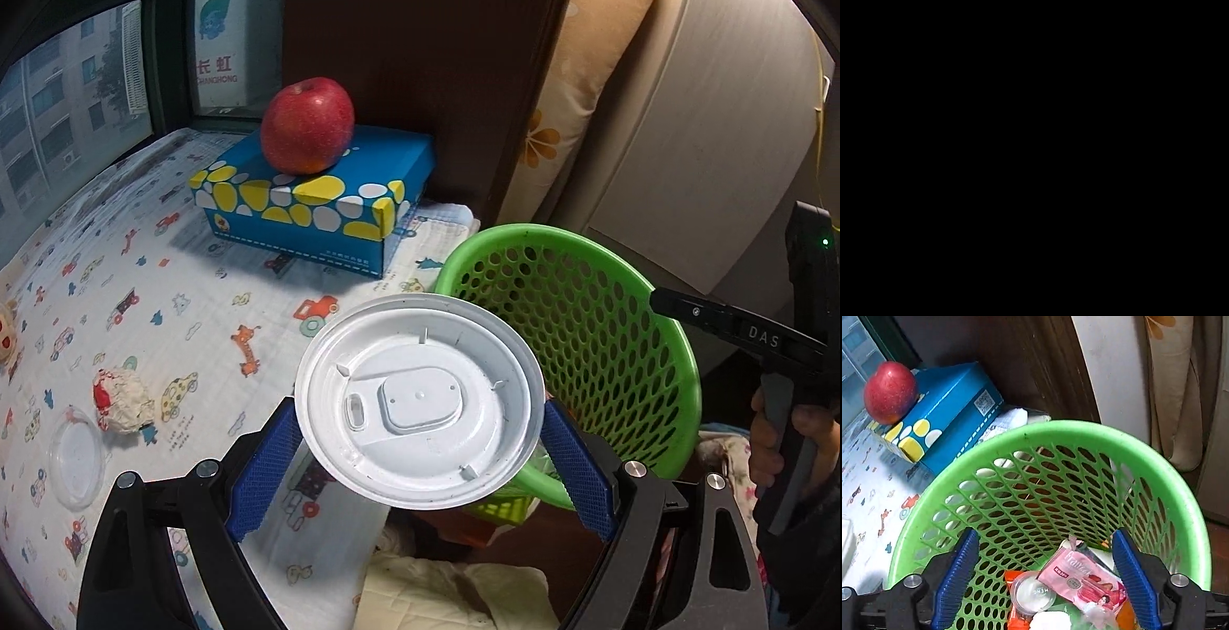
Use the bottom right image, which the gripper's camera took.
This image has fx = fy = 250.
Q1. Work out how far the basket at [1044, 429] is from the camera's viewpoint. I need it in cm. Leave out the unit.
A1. 24

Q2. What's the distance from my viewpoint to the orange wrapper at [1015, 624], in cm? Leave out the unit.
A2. 31

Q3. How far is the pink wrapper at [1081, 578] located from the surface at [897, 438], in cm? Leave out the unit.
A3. 30

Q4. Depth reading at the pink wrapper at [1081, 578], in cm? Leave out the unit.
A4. 31

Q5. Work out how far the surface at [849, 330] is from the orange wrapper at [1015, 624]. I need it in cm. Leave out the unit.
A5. 99

